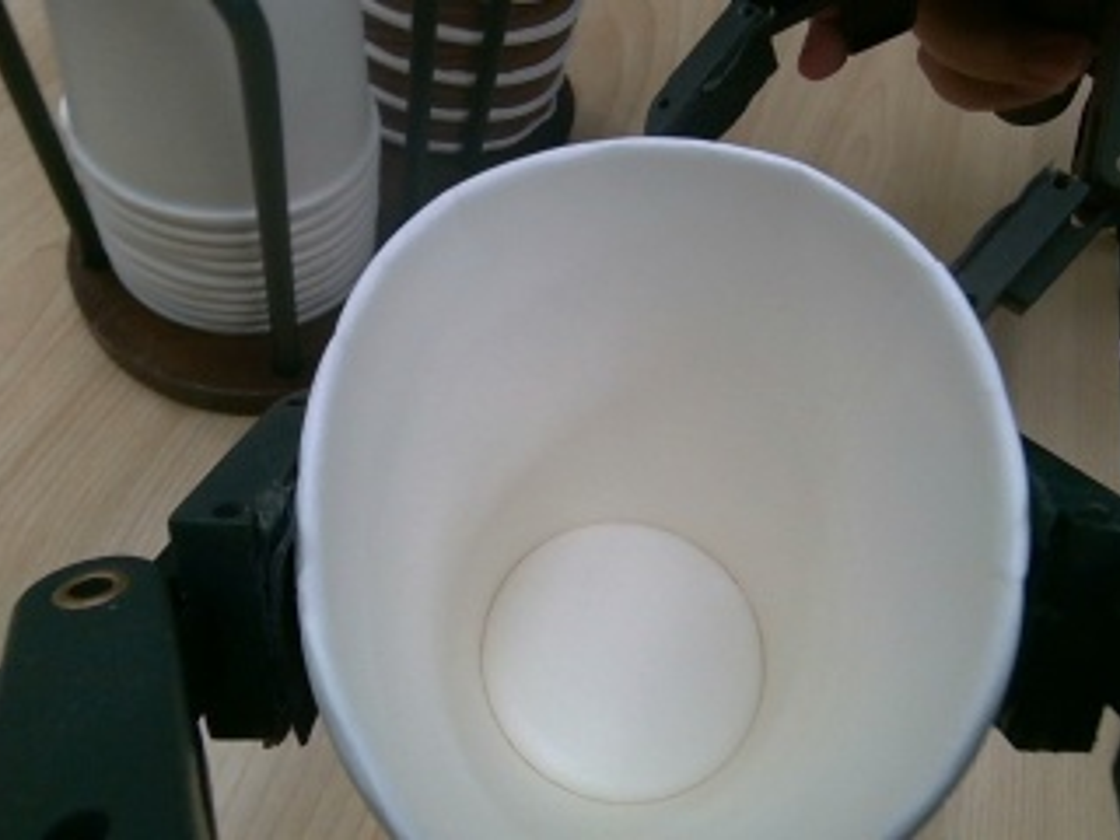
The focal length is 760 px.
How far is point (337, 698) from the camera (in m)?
0.06
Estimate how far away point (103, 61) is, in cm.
14.9
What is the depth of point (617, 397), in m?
0.10
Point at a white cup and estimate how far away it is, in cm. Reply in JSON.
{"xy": [666, 516], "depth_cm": 12.7}
